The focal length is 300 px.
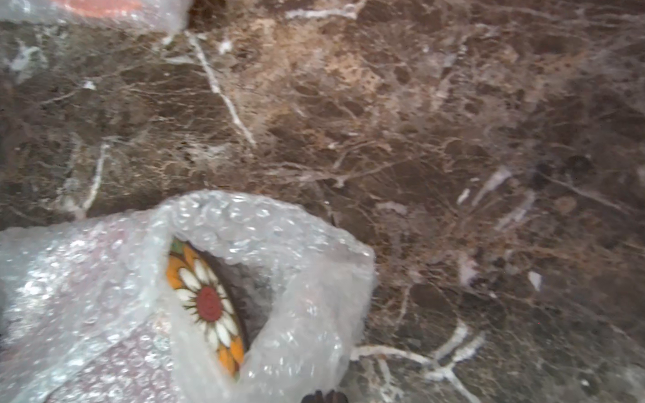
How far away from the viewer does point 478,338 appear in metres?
0.144

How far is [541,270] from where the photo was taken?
5.67 inches

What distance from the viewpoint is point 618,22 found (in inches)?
6.15

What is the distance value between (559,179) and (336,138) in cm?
11.1

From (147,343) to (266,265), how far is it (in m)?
0.063

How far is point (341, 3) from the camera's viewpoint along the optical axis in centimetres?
18.6

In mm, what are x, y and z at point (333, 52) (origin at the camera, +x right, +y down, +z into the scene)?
(6, -77, 182)

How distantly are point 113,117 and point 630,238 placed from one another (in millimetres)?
293

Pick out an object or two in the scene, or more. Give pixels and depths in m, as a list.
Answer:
- flowered plate [209, 306]: 0.137 m

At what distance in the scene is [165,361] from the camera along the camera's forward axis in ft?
0.408

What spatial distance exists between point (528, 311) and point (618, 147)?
0.270 ft

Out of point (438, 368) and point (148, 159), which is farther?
point (148, 159)

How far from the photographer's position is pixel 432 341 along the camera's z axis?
14.7cm

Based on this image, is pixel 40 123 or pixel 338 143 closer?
pixel 338 143

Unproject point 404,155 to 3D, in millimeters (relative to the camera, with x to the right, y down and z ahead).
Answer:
(43, -22, 165)

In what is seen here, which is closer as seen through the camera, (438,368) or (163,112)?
(438,368)

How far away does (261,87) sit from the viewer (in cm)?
18.8

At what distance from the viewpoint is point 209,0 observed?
0.204 m
